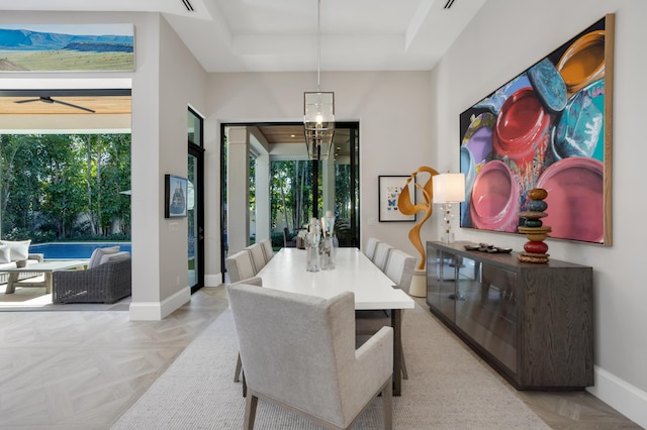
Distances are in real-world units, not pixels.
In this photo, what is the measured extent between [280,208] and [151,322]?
3.67 metres

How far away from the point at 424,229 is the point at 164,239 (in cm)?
365

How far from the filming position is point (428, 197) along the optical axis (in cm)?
446

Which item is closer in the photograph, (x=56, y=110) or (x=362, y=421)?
(x=362, y=421)

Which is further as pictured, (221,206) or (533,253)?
(221,206)

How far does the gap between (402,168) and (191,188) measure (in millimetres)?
3332

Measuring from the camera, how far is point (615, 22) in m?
1.84

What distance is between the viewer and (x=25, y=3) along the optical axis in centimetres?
334

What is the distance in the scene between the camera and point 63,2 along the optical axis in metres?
3.33

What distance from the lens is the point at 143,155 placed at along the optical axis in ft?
11.2

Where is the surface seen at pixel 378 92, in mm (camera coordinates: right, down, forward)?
(880, -1963, 5035)

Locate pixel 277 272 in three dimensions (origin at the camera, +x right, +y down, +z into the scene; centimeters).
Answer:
(-35, 43, 238)

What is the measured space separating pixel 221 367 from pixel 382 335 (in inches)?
59.2

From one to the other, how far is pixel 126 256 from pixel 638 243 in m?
5.16

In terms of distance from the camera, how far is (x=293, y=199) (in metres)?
6.34

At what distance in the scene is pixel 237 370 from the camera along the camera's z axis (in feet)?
7.02

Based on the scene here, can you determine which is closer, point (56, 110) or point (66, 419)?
point (66, 419)

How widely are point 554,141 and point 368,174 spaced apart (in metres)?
2.94

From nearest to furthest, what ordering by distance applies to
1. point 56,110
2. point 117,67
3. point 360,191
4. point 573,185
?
point 573,185 → point 117,67 → point 360,191 → point 56,110

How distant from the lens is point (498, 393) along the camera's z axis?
2002mm

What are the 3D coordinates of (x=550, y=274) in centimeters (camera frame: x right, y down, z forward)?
(140, 36, 194)

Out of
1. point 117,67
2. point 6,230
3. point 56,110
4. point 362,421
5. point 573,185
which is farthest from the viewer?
point 6,230

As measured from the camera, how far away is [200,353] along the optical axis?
2.59 meters
